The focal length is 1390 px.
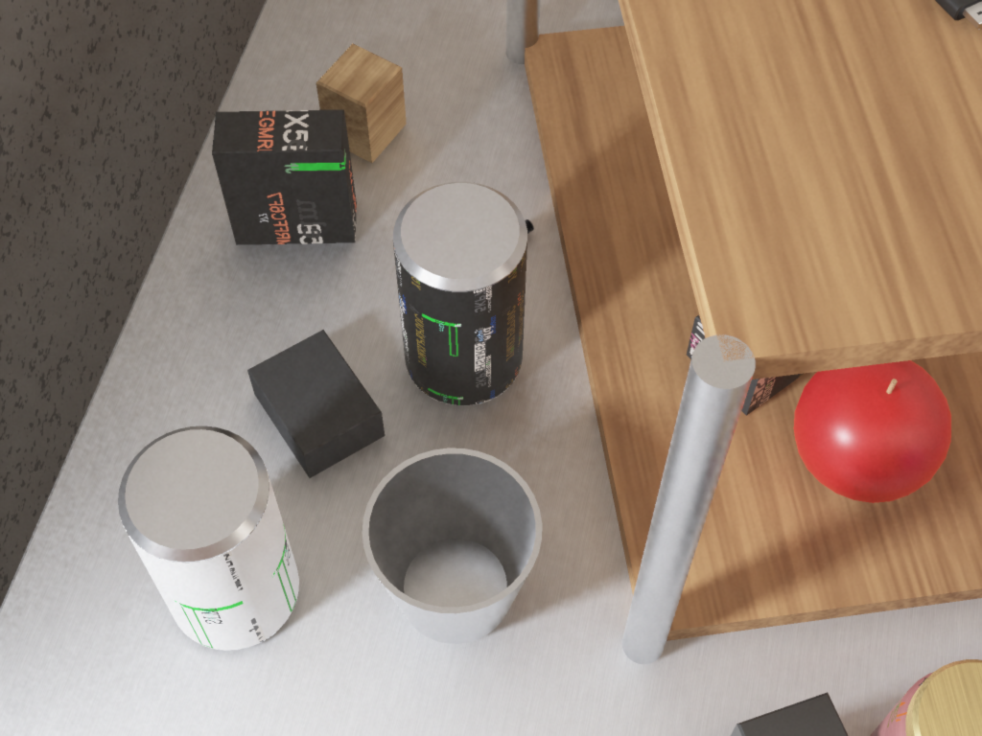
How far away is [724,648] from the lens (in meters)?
0.698

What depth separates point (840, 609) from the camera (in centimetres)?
69.5

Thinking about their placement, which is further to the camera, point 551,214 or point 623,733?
point 551,214

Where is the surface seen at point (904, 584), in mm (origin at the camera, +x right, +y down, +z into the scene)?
(208, 109, 700)

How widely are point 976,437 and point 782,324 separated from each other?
1.060 feet

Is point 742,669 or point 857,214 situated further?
point 742,669

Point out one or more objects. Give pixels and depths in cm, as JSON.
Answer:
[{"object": "box", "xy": [316, 402], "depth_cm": 73.6}]

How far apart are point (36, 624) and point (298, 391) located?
6.97 inches

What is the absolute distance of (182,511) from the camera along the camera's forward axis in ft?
1.975

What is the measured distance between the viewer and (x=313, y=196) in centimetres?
78.4

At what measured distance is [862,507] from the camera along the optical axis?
721 mm

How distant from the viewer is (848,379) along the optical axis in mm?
683

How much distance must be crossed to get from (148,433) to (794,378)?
0.353m

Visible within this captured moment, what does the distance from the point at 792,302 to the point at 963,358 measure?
335 mm

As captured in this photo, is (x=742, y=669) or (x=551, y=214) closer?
(x=742, y=669)

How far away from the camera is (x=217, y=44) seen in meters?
1.148

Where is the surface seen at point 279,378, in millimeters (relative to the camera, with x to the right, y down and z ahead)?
(-113, 5, 744)

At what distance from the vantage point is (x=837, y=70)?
1.722 ft
